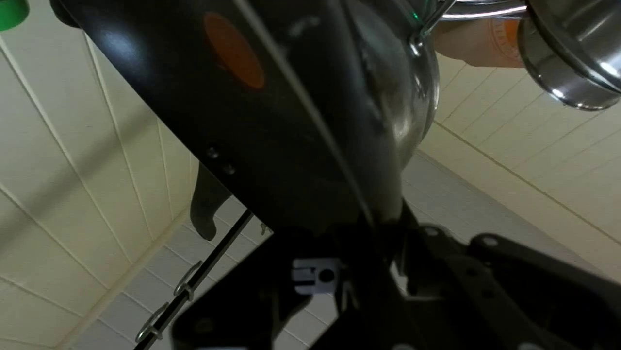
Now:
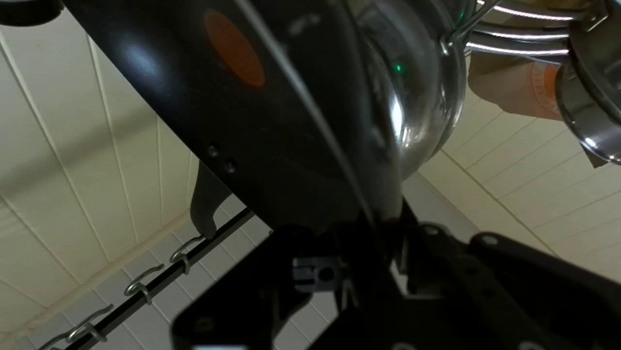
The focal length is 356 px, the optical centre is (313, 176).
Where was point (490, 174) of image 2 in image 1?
[465, 124]
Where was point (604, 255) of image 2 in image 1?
[580, 183]
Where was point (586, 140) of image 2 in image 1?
[553, 91]
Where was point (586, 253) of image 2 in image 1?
[564, 183]
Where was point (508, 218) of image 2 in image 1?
[487, 163]
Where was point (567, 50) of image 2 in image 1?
[526, 6]
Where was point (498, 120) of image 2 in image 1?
[465, 70]
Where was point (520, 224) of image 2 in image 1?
[499, 167]
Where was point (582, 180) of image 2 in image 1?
[552, 115]
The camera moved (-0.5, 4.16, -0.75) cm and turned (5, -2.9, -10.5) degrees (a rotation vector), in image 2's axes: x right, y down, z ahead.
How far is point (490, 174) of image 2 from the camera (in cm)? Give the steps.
Match in image 1: (465, 124)
Lens distortion: small
Without the rotation = (465, 124) rotated by (-5, 2.9, 10.5) degrees = (490, 185)
Disparity in y = 185 − 174 = 11 px
Pixels from centre = 185 − 176 = 9 px
Depth = (focal length × move down − pixels from centre × move ahead) ÷ disparity = (356 × 4.16 − 9 × (-0.75)) ÷ 11 = (1480.96 − (-6.75)) ÷ 11 = 1487.71 ÷ 11 = 135.2 cm
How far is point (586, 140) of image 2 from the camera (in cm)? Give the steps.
Match in image 1: (553, 91)
Lens distortion: small
Without the rotation = (553, 91) rotated by (-5, 2.9, 10.5) degrees = (586, 168)
Disparity in y = 168 − 140 = 28 px
Pixels from centre = 168 − 176 = -8 px
Depth = (focal length × move down − pixels from centre × move ahead) ÷ disparity = (356 × 4.16 − (-8) × (-0.75)) ÷ 28 = (1480.96 − 6) ÷ 28 = 1474.96 ÷ 28 = 52.7 cm
